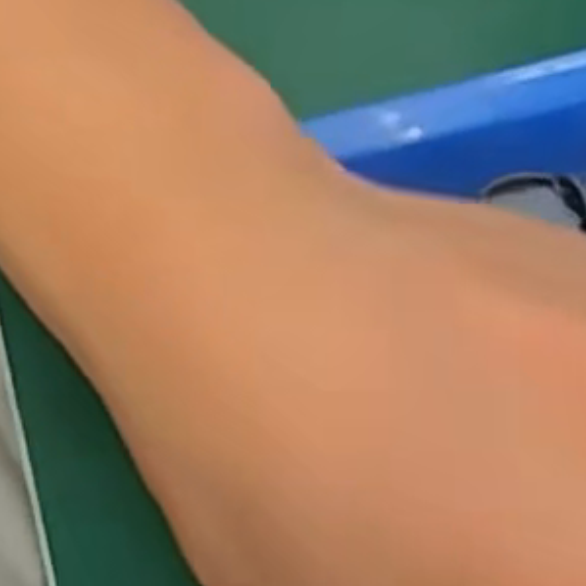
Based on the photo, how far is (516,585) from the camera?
14.8 centimetres

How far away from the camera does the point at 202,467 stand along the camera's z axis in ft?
0.57

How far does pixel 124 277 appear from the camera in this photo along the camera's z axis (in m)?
0.18

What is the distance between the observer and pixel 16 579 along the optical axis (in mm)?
361

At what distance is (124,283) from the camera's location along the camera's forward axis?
0.584ft

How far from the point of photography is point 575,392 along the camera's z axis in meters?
0.16

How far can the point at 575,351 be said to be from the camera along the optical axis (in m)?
0.16
